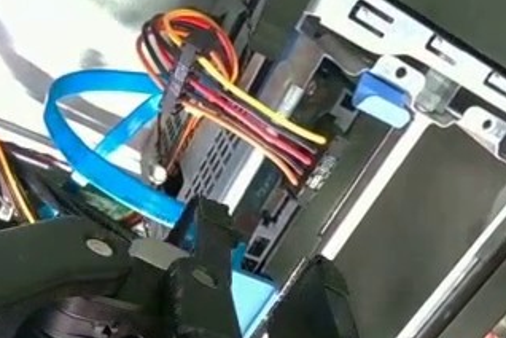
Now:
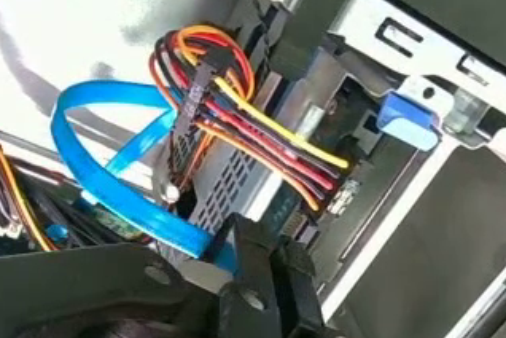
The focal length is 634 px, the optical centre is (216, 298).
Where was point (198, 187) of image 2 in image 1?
[184, 168]
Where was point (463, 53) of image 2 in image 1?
[432, 34]
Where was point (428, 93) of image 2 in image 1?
[401, 72]
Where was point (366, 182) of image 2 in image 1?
[343, 158]
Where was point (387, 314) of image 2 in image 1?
[368, 291]
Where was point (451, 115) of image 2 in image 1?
[422, 94]
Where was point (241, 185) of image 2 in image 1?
[225, 164]
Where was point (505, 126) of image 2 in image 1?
[474, 105]
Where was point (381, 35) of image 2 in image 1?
[354, 17]
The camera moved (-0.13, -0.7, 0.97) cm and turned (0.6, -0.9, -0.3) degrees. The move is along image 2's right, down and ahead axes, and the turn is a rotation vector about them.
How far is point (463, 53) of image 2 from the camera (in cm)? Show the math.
In image 1: (432, 34)
Lens distortion: small
With the camera's turn undone = (432, 34) rotated by (-0.6, 0.9, 0.3) degrees = (444, 41)
Parallax in x = 444 - 463 = -19 px
Pixels from centre = 444 - 216 = 228 px
Depth = (focal length * move right - pixels from centre * move ahead) / parallax = (634 * (-0.13) - 228 * 0.97) / (-19) = (-82.42 - 221.16) / (-19) = -303.58 / (-19) = 16.0 cm
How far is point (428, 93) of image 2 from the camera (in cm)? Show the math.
In image 1: (401, 72)
Lens distortion: small
With the camera's turn undone = (401, 72) rotated by (-0.6, 0.9, 0.3) degrees = (412, 79)
Parallax in x = 412 - 428 = -16 px
Pixels from centre = 412 - 216 = 196 px
Depth = (focal length * move right - pixels from centre * move ahead) / parallax = (634 * (-0.13) - 196 * 0.97) / (-16) = (-82.42 - 190.12) / (-16) = -272.54 / (-16) = 17.0 cm
